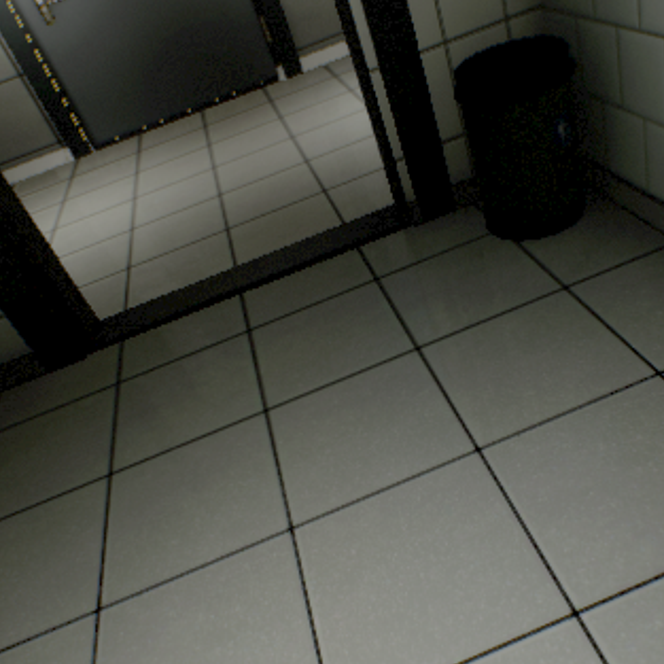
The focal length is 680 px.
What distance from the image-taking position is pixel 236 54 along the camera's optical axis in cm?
533

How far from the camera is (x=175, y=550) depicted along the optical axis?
1.73m

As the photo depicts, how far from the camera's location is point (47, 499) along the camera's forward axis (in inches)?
82.1

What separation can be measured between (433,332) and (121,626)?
3.90ft

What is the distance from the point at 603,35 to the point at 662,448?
1.35 metres

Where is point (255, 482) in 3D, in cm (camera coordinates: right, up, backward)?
(-20, -41, -183)

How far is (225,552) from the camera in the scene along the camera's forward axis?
65.5 inches

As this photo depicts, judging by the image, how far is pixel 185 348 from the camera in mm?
2553

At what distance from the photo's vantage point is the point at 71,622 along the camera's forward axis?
1.65 metres

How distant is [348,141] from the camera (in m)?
3.84

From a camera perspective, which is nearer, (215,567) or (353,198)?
(215,567)

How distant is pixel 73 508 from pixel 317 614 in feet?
3.04

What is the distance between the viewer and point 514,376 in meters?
1.83

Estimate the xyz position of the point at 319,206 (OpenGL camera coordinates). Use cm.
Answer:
(-4, 57, -323)

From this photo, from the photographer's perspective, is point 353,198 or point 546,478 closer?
point 546,478

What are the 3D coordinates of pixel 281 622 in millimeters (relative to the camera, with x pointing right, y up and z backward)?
(-106, -633, -1442)

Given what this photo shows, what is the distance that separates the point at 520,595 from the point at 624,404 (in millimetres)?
582

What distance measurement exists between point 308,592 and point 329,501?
258 mm

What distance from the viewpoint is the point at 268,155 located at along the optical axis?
4076 mm

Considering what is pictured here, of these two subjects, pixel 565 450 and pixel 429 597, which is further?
pixel 565 450

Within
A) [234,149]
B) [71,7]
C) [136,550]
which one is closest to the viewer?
[136,550]

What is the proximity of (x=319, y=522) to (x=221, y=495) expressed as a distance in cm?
33

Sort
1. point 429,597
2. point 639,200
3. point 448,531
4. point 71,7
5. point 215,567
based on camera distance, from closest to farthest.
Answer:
point 429,597, point 448,531, point 215,567, point 639,200, point 71,7
